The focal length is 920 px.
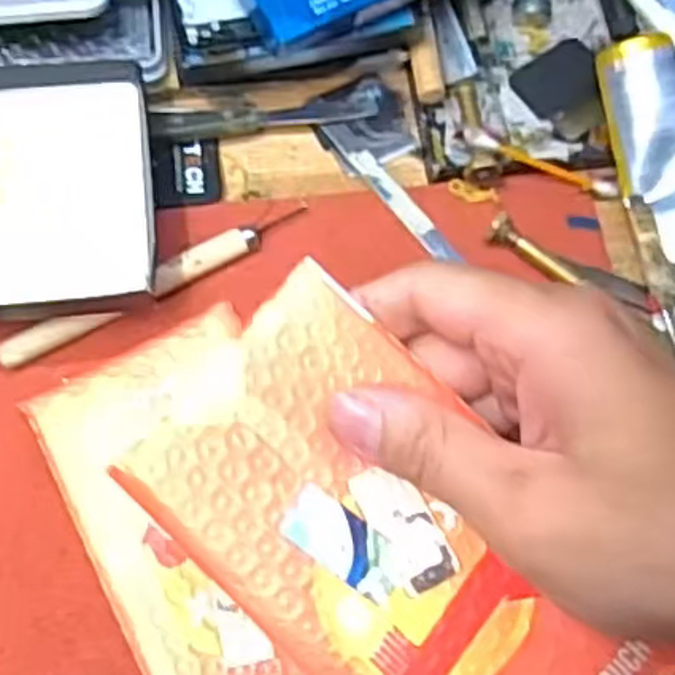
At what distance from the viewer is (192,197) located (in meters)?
0.376

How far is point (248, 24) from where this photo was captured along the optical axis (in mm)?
357

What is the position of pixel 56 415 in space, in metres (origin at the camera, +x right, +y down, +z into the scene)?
(-0.103, 0.028, 0.334)

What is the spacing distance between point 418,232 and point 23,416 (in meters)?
0.171

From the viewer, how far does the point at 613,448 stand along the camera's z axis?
0.748ft

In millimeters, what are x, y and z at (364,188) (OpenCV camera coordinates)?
(11, -63, 388)

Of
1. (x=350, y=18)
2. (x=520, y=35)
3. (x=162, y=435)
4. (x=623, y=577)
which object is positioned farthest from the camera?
(x=520, y=35)

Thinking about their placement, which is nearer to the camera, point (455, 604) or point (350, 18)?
point (455, 604)

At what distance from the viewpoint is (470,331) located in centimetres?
25.4

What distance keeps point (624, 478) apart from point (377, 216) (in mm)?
184

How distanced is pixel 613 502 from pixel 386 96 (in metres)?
0.228

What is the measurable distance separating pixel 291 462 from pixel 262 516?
0.017 meters

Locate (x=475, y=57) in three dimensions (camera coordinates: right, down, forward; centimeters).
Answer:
(5.9, -12.1, 39.7)

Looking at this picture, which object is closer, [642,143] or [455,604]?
[455,604]

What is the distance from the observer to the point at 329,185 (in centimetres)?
39.0

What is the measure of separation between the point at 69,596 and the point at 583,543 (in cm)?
18.2

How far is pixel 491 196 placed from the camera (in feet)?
1.251

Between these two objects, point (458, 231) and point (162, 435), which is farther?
point (458, 231)

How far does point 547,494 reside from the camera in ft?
0.764

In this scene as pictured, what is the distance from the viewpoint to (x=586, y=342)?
9.29 inches

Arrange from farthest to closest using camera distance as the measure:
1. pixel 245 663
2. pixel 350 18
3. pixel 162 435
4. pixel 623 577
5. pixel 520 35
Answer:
pixel 520 35 → pixel 350 18 → pixel 245 663 → pixel 162 435 → pixel 623 577

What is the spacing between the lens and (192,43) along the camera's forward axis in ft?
1.163

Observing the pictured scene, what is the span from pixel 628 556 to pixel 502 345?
0.191 feet
